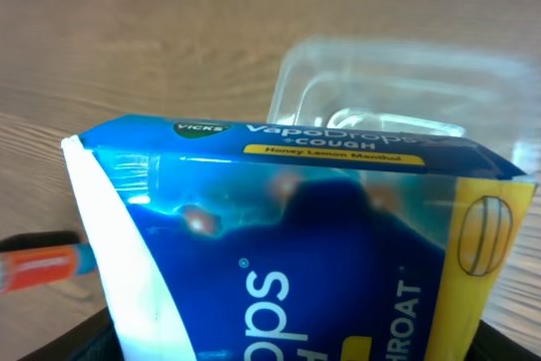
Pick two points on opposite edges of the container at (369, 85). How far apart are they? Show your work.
Physical size ~ 20.0 cm
Opposite edges: (281, 69), (537, 119)
Apparent size = sqrt((537 - 281)**2 + (119 - 69)**2) = 261 px
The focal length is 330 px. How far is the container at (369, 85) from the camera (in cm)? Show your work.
Distance from the camera = focal length * physical size / apparent size = 330 * 20.0 / 261 = 25.3 cm
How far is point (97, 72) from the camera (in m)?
0.360
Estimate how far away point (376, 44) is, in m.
0.267
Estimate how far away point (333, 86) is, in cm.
27.5
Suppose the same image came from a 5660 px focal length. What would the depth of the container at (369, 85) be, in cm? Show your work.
Distance from the camera = focal length * physical size / apparent size = 5660 * 20.0 / 261 = 433.7 cm
